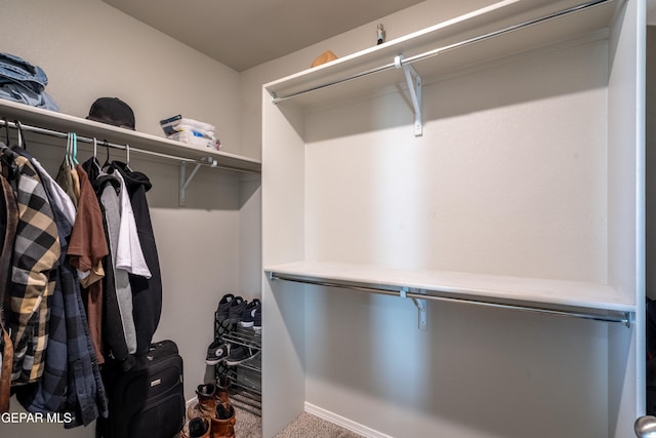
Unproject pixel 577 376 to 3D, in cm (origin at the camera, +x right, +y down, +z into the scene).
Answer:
(101, 64, 121)

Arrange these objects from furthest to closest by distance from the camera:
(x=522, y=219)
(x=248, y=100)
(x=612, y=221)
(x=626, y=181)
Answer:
1. (x=248, y=100)
2. (x=522, y=219)
3. (x=612, y=221)
4. (x=626, y=181)

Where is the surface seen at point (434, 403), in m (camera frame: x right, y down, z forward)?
(0.54, 0.93, 1.51)

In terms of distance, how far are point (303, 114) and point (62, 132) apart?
3.97 ft

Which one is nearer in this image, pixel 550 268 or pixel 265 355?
pixel 550 268

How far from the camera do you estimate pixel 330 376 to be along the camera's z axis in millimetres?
1842

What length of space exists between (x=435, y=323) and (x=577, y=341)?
0.56 m

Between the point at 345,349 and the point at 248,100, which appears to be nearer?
the point at 345,349

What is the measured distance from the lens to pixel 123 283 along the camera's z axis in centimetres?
121

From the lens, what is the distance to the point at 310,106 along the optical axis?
1884mm

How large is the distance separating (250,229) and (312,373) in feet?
3.49

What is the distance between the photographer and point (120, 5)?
160 centimetres

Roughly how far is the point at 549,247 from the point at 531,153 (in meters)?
0.41

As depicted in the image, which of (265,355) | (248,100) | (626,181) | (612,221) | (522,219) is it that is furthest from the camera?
(248,100)

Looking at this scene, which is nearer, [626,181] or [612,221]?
[626,181]

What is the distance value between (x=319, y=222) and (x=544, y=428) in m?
1.43

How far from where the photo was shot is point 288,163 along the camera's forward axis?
1805 mm

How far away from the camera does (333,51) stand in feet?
6.12

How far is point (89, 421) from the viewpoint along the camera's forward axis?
104 centimetres

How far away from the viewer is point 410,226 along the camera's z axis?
5.16 feet

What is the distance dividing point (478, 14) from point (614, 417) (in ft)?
4.94

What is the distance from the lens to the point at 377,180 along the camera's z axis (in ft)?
5.48

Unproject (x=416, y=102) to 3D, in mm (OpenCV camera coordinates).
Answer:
(438, -577, 1480)
